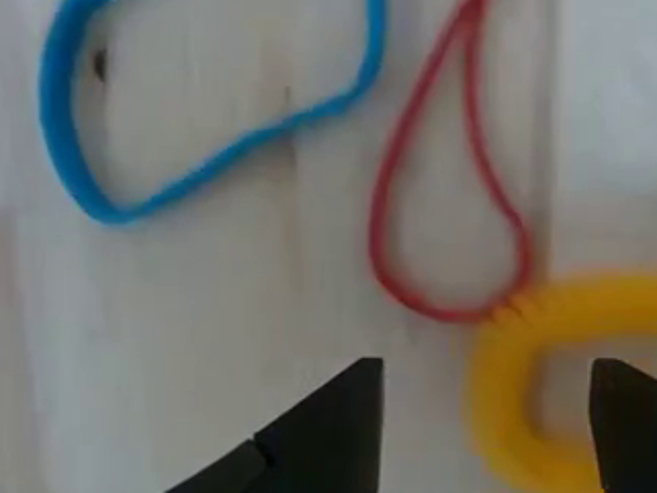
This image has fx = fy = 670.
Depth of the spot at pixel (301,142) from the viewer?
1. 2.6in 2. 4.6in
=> 2.
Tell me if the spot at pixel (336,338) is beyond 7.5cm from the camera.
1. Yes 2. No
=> 1.
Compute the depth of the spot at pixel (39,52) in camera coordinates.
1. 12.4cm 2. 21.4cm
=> 1.
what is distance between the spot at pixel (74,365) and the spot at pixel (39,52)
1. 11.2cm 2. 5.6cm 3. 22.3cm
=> 2.
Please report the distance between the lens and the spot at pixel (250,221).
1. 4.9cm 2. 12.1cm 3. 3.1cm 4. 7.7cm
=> 2.
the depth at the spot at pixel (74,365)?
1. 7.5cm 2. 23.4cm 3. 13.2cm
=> 3.
